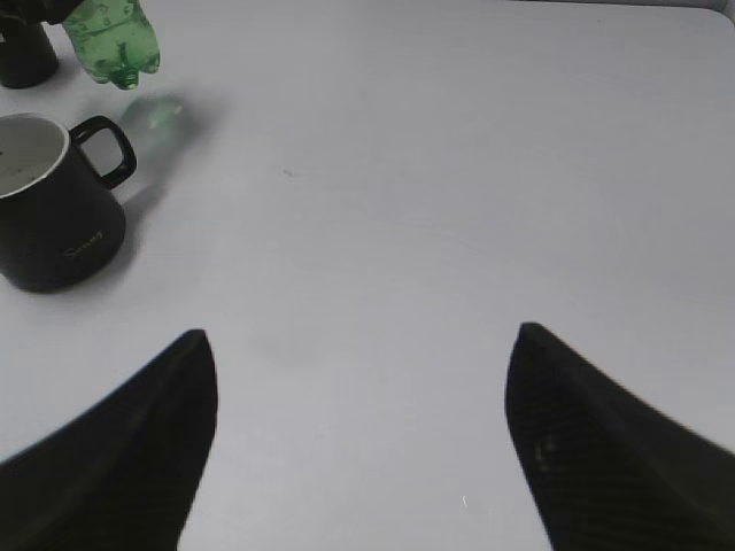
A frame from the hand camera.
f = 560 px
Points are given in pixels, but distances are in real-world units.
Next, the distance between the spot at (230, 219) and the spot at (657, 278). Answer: Approximately 30.9 cm.
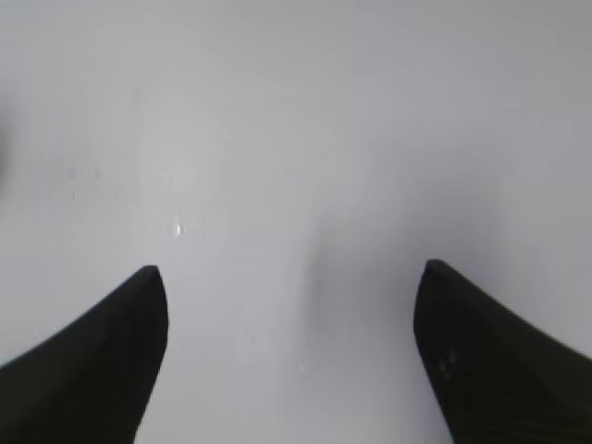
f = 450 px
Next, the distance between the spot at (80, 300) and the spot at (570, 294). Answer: Approximately 32.3 cm.
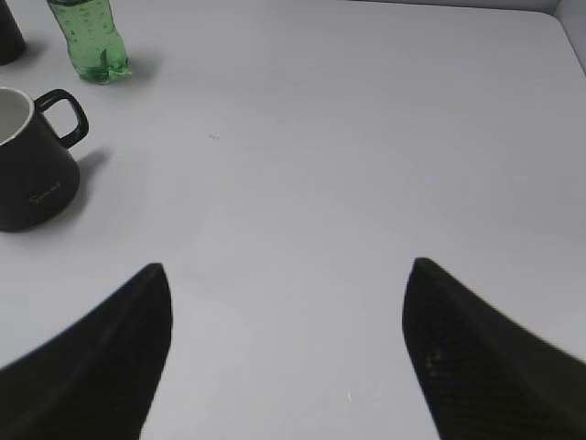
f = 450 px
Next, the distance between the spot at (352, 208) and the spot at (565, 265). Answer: Approximately 17.8 cm.
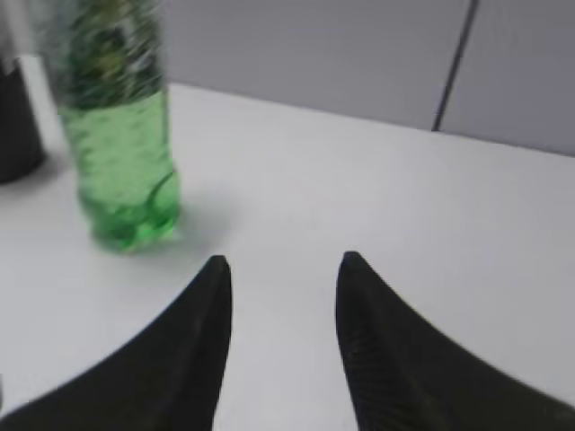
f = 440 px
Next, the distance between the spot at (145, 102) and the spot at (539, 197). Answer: Approximately 27.3 cm.
